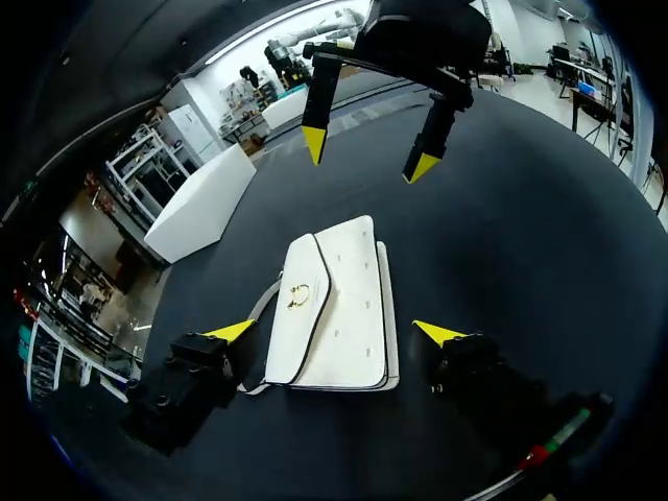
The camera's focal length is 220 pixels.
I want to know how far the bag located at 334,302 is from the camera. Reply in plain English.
The estimated depth of the bag located at 334,302 from the camera is 22.1 centimeters.
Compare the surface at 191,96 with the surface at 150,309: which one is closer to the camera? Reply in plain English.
For the surface at 191,96 versus the surface at 150,309, closer to the camera is the surface at 150,309.
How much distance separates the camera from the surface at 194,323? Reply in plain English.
From where the picture was taken, the surface at 194,323 is about 37.9 centimeters away.
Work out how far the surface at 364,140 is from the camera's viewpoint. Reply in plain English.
The surface at 364,140 has a depth from the camera of 57.4 centimeters.
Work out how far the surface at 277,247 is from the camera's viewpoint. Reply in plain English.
The distance between the lens and the surface at 277,247 is 41.3 centimeters.
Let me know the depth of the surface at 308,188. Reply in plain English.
The z-distance from the camera to the surface at 308,188 is 51.3 centimeters.
